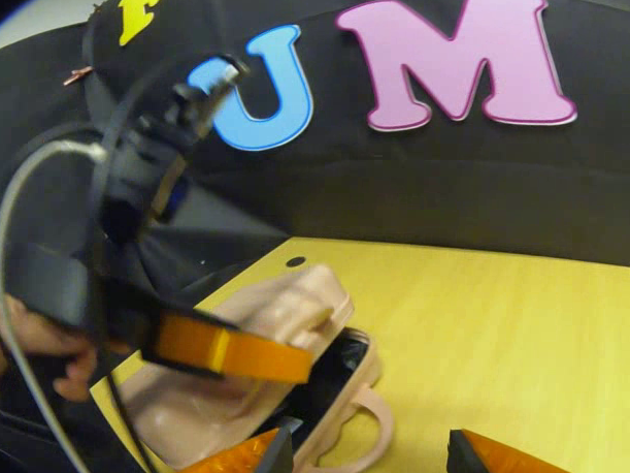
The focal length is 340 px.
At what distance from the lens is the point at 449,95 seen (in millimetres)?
506

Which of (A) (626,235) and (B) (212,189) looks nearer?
(A) (626,235)

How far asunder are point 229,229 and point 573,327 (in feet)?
3.148

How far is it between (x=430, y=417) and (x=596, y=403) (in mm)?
234

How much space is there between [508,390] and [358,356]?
8.63 inches

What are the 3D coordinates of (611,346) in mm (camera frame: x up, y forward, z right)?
(-166, 322, 446)

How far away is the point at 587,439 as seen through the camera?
8.45 inches

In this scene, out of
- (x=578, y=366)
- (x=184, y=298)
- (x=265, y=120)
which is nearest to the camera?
(x=578, y=366)

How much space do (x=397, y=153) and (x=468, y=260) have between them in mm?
308

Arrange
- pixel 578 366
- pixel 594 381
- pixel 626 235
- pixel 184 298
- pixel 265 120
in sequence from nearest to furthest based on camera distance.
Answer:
pixel 594 381 → pixel 578 366 → pixel 626 235 → pixel 265 120 → pixel 184 298

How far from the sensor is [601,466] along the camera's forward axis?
170 millimetres

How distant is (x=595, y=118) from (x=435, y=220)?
435 mm

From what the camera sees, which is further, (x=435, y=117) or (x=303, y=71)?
(x=303, y=71)

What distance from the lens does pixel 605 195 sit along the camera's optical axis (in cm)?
43.0

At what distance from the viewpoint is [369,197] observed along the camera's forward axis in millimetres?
764

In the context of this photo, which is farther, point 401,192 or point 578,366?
point 401,192

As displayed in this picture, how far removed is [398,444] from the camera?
316mm

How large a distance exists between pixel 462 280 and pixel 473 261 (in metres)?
0.083

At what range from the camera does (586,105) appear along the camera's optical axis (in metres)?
0.371

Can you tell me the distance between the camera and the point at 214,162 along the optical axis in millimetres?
932

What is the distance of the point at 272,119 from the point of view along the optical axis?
2.406 ft

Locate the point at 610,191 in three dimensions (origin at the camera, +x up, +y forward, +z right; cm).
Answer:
(12.7, 41.9, 52.1)

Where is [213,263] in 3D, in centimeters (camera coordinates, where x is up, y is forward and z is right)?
(-9.1, 104.2, -33.0)
